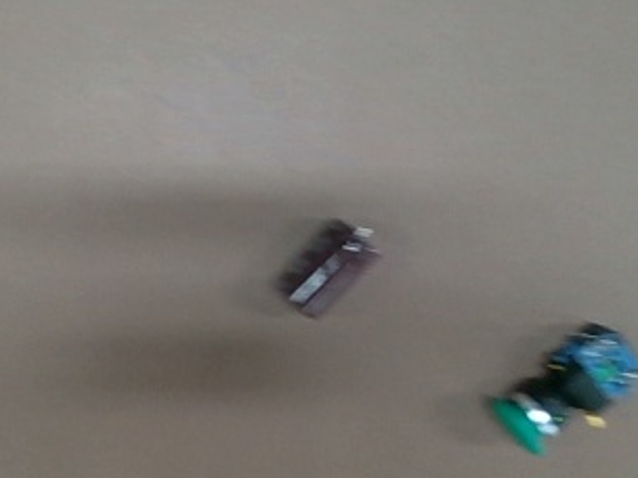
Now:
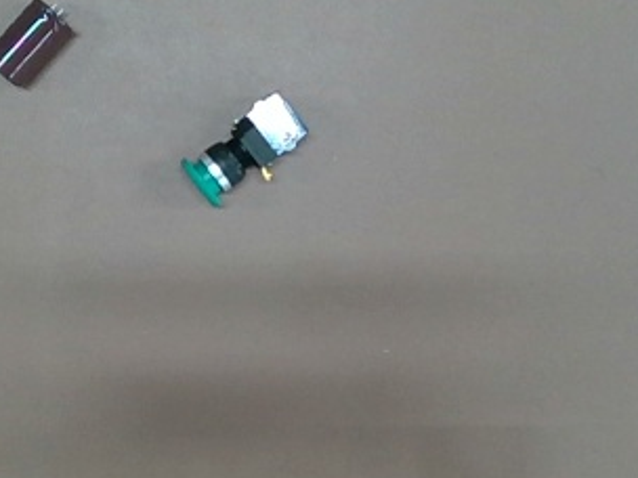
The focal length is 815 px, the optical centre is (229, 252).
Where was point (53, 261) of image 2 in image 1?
out of view
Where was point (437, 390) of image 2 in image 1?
out of view
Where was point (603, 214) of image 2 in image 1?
out of view
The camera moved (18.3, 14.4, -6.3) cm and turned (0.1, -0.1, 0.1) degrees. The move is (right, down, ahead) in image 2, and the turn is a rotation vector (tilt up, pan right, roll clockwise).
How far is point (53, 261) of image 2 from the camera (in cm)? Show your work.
Match in image 1: out of view, so can't triangulate
Estimated depth ≈ 54.7 cm
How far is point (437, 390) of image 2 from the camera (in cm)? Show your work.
Match in image 1: out of view, so can't triangulate
Estimated depth ≈ 56.0 cm
